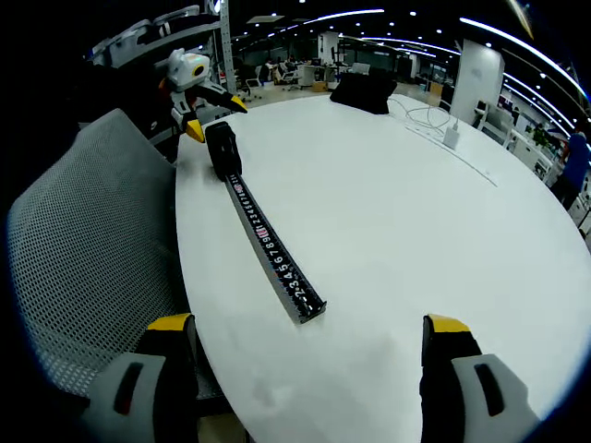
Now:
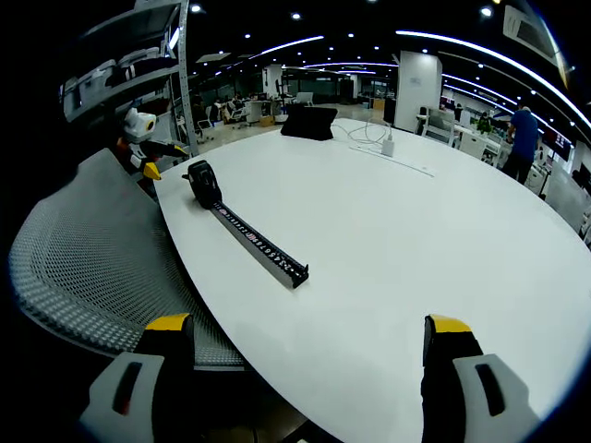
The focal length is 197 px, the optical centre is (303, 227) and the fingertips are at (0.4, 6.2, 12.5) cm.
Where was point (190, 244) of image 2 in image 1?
[193, 223]
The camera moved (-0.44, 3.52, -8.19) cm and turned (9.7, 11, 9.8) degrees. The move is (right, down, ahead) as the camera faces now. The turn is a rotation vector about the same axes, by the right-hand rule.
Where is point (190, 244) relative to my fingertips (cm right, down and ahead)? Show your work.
Same point in image 1: (193, 223)
Lens distortion: significant, but it mostly cancels in the depth
Corrected for the turn = (193, 223) rotated by (-9.7, -11, -9.8) degrees = (138, 284)
Parallax in x = 138 - 190 = -52 px
Pixels from centre = 138 - 303 = -165 px
Depth = (focal length × move right - pixels from centre × move ahead) / parallax = (197 × (-0.44) - (-165) × (-8.19)) / (-52) = (-86.68 - 1351.35) / (-52) = -1438.03 / (-52) = 27.7 cm
Right of the camera ≈ -18.0 cm
Down from the camera ≈ 2.7 cm
From the fingertips = (right, down, depth) - fingertips = (-18.0, 2.7, 27.7) - (0.4, 6.2, 12.5) = (-18.4, -3.5, 15.2) cm
Between the fingers? no
